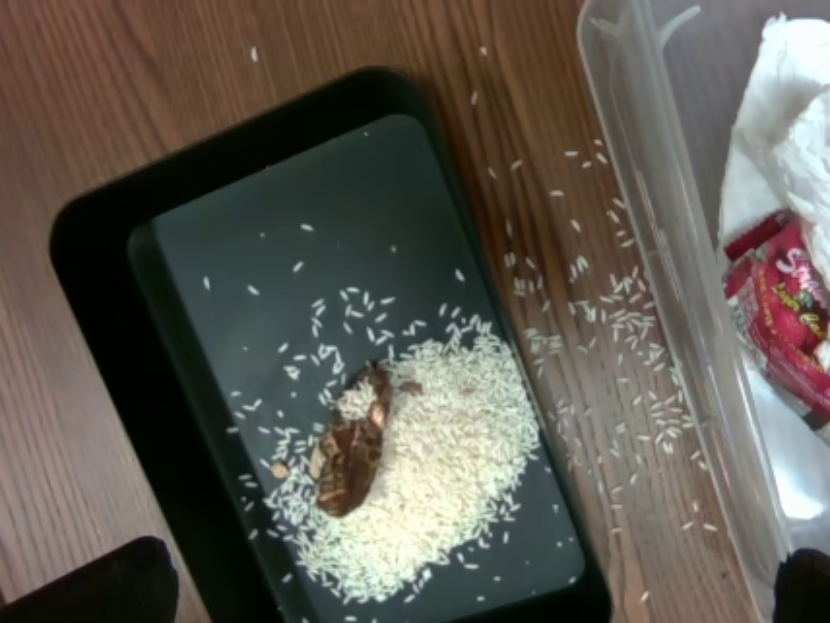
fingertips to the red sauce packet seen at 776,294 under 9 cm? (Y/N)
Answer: N.
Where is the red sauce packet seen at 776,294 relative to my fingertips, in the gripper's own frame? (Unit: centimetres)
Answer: Measured from the fingertips in the end effector's frame, the red sauce packet seen at 776,294 lies 12 cm right, 2 cm down and 18 cm forward.
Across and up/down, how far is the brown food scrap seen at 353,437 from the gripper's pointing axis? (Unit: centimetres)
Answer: To center the brown food scrap seen at 353,437 on the tool axis, the gripper moves 6 cm left and 9 cm down.
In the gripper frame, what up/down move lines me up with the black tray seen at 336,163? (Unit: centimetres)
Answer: For the arm to point straight at the black tray seen at 336,163, its up/down shift in the tool frame is 2 cm up.
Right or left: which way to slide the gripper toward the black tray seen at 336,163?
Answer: Easy: left.
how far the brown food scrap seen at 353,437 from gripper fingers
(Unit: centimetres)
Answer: The brown food scrap seen at 353,437 is 21 cm away.
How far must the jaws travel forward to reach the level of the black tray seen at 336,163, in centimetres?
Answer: Approx. 23 cm.
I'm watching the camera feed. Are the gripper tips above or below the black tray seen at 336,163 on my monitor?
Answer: In the picture, the gripper tips are below the black tray seen at 336,163.
